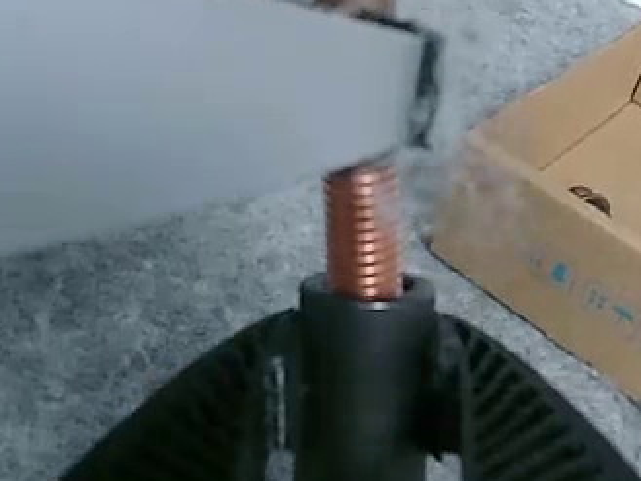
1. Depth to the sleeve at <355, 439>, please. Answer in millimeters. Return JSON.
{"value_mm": 118}
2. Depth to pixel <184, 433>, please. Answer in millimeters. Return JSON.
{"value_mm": 100}
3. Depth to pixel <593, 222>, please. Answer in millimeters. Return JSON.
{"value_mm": 241}
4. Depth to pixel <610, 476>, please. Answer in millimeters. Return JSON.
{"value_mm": 92}
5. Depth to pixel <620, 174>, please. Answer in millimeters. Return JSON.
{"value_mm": 337}
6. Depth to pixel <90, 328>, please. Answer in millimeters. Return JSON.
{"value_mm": 259}
